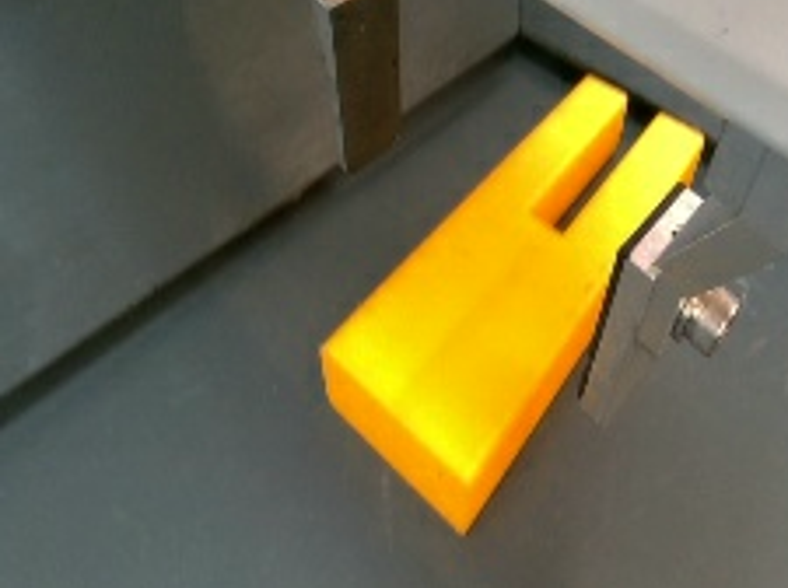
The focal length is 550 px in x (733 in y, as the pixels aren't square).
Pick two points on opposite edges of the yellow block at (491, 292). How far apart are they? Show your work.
Actual span ≈ 15.0 cm
Edge pixels: (383, 456), (624, 95)
Span in the image = sqrt((624 - 383)^2 + (456 - 95)^2) = 434 px
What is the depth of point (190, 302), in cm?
18.7
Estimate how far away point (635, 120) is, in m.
0.25
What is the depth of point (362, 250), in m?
0.20
